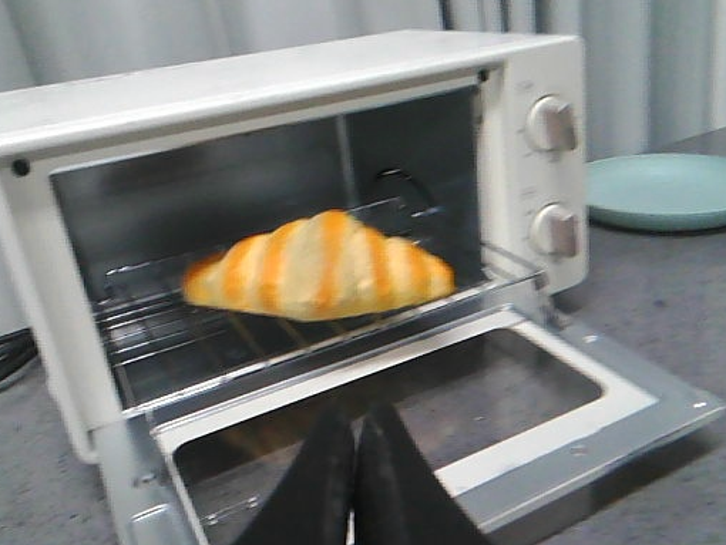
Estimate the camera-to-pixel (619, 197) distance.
Close to 0.722 metres.

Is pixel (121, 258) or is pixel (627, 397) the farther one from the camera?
Pixel (121, 258) is more distant.

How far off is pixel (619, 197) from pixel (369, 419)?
They're about 0.676 metres apart.

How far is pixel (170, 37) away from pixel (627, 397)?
About 0.445 metres.

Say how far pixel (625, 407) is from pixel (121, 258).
approx 0.356 metres

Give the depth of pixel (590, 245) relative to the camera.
Roughly 0.633 metres from the viewpoint.

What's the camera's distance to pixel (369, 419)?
0.106 metres or so.

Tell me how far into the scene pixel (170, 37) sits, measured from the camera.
Somewhere near 0.577 metres.

